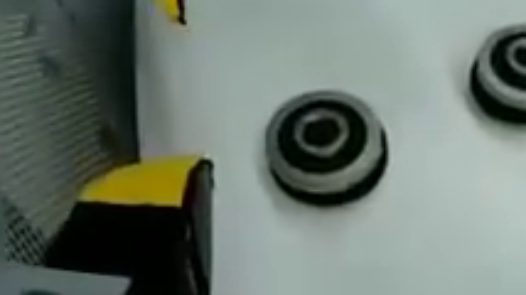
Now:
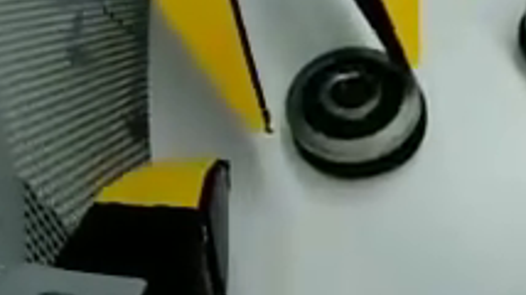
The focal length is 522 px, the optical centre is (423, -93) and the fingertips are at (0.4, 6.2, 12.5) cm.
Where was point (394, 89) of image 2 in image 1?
[359, 130]
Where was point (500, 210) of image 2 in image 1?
[454, 234]
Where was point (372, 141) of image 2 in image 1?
[339, 175]
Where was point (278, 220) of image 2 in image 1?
[255, 240]
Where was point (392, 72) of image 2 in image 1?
[357, 114]
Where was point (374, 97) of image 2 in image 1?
[342, 136]
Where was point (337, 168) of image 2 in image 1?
[309, 197]
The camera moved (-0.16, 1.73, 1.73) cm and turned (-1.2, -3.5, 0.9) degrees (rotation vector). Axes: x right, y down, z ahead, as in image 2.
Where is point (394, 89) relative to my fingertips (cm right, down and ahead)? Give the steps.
Same point in image 1: (359, 130)
Lens distortion: too large to triangulate
Depth ~ 15.1 cm
Right of the camera ~ -0.9 cm
Down from the camera ~ 5.5 cm
From the fingertips = (right, down, depth) - fingertips = (-0.9, 5.5, 15.1) - (0.4, 6.2, 12.5) = (-1.3, -0.7, 2.6) cm
Would closing now pinch that exact spot? no
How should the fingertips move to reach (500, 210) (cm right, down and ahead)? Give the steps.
Same point in image 1: (454, 234)
Lens distortion: too large to triangulate
Depth ~ 13.2 cm
Right of the camera ~ 2.2 cm
Down from the camera ~ 8.8 cm
From the fingertips = (right, down, depth) - fingertips = (2.2, 8.8, 13.2) - (0.4, 6.2, 12.5) = (1.8, 2.6, 0.7) cm
Would closing now pinch that exact spot? no
